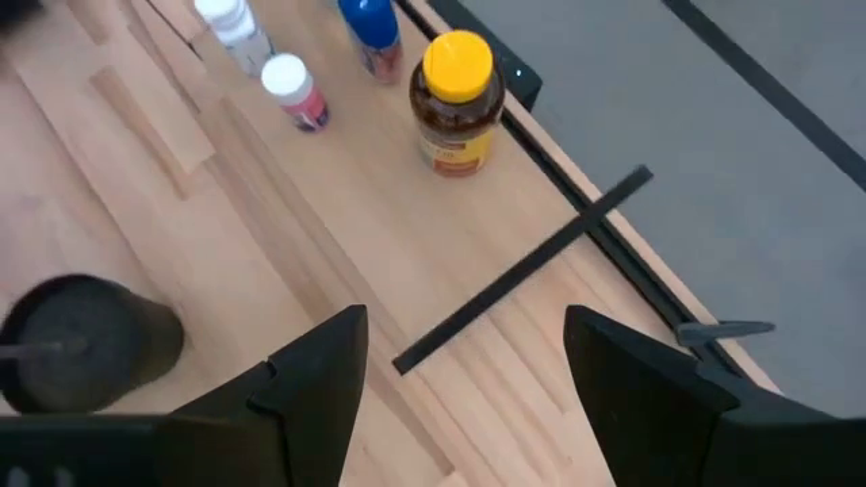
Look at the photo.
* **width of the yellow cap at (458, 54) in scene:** 48 millimetres.
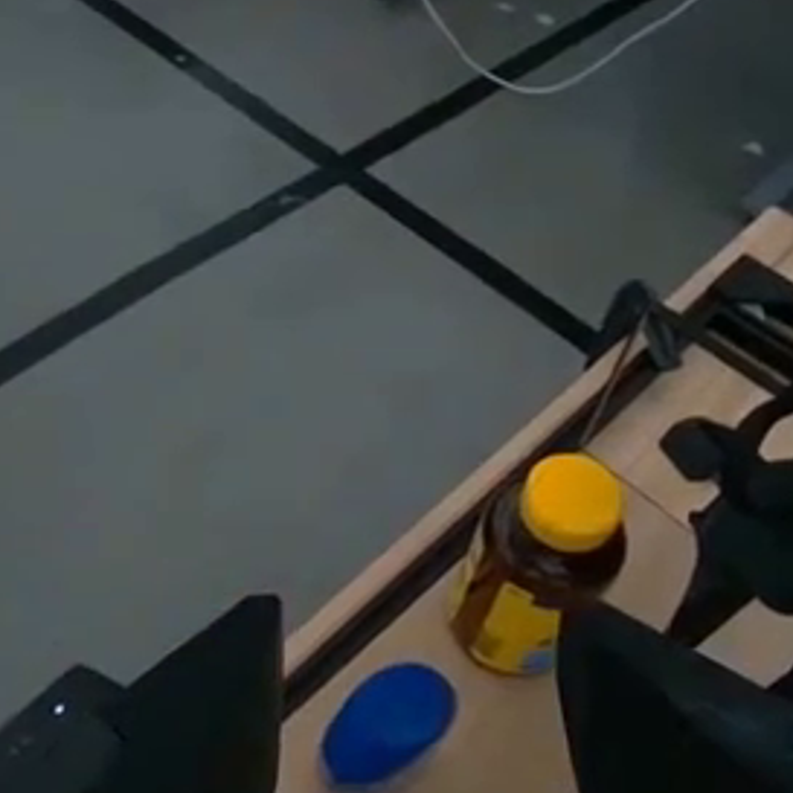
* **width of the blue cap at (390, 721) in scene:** 40 millimetres.
